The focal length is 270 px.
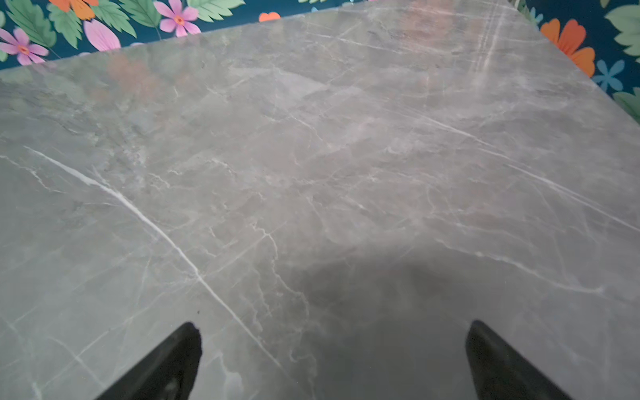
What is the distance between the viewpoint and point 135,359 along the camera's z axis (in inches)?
6.21

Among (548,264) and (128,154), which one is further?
(128,154)

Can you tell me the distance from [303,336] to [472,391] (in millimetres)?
85

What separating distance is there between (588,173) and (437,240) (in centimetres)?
11.7

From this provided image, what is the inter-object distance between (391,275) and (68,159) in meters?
0.32

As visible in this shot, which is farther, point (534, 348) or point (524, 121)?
point (524, 121)

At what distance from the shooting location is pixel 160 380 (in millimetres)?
83

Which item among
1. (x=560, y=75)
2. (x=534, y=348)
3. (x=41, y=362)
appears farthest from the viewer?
(x=560, y=75)

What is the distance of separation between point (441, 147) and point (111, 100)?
0.37 metres

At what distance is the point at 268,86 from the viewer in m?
0.29

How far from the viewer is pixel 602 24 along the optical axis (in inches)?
10.34

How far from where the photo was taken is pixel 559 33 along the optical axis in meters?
0.31

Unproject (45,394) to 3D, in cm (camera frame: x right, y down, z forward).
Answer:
(-15.2, 10.0, 15.4)

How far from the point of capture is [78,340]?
16.8cm

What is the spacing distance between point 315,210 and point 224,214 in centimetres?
6.9

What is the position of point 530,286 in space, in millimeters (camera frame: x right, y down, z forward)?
(116, 44, 150)

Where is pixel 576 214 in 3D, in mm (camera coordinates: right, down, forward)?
(161, 8, 168)

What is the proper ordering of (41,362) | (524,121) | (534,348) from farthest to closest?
(524,121), (41,362), (534,348)

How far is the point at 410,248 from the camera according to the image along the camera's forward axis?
0.17 m

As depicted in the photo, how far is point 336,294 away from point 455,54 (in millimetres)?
262

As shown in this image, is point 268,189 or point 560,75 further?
point 560,75

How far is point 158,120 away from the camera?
0.28 metres

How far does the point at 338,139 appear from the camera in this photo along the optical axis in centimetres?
22.9
